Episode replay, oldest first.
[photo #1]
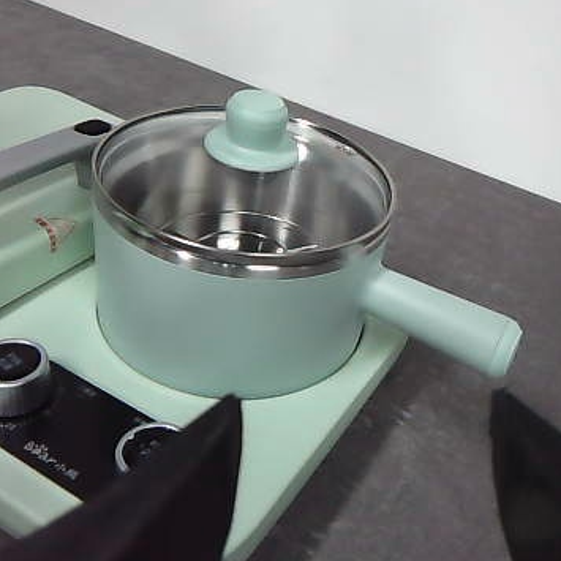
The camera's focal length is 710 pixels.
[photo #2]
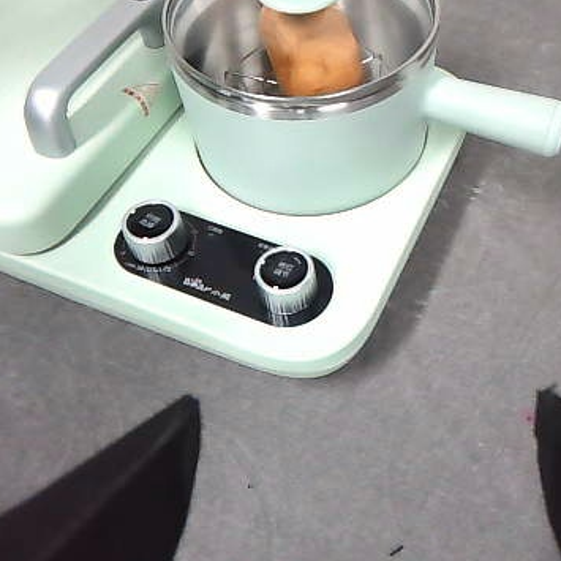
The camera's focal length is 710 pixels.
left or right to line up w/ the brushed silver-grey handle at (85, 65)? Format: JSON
{"result": "left"}

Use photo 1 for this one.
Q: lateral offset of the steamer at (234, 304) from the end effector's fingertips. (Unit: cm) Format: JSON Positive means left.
{"left_cm": 6.1}

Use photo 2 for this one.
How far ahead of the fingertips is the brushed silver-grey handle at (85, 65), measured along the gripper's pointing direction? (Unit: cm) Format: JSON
{"result_cm": 31.2}

